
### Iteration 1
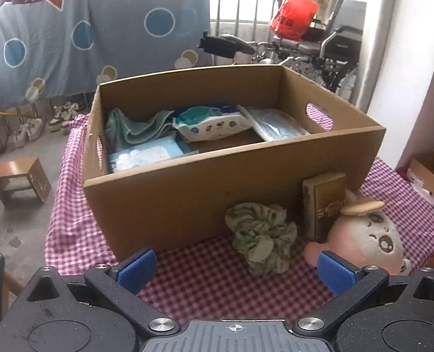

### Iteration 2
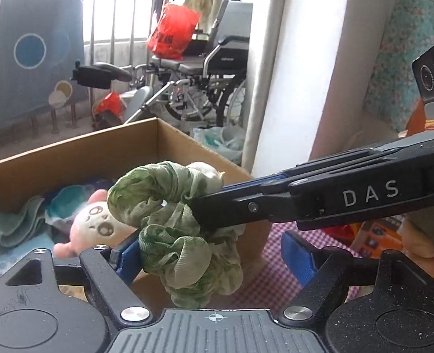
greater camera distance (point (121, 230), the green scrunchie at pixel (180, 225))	point (121, 230)
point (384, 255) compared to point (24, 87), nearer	point (384, 255)
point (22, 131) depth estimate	142 cm
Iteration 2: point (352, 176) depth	8 cm
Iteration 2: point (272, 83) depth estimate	109 cm
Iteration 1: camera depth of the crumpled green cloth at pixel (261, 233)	23 cm
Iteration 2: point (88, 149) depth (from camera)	41 cm
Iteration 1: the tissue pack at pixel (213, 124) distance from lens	41 cm
